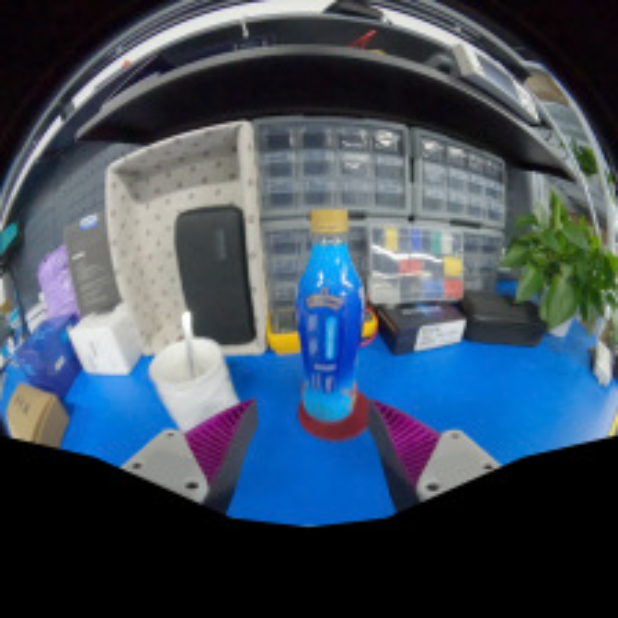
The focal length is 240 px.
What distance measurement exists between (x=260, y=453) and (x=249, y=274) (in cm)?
23.1

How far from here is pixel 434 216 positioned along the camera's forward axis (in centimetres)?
39.8

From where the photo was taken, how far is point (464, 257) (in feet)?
1.450

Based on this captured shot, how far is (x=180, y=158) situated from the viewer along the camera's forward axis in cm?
29.6

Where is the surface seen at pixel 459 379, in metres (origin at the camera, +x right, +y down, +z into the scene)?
(0.221, 0.106, 0.297)

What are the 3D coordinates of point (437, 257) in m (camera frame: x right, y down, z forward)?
(0.227, -0.089, 0.383)

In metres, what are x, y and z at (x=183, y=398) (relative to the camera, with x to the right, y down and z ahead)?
(-0.117, 0.084, 0.188)

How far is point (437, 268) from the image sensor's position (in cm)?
38.6

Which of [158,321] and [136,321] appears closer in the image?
[136,321]

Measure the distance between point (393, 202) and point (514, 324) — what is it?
32.4 cm

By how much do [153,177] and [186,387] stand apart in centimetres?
36.2

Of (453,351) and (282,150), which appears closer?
(282,150)

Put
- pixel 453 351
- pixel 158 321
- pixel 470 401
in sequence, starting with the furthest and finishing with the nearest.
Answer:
pixel 158 321 → pixel 453 351 → pixel 470 401

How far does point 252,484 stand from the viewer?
0.603ft

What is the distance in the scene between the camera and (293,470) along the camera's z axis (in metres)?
0.201

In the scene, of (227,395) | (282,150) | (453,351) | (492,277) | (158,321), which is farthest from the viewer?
(492,277)

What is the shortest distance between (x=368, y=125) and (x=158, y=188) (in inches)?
14.98

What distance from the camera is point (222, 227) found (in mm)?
291

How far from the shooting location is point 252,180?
275 mm

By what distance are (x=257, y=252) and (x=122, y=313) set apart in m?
0.273

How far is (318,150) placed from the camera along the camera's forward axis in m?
0.339

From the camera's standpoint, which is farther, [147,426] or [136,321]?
[136,321]

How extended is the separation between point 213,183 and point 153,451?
37.7 cm
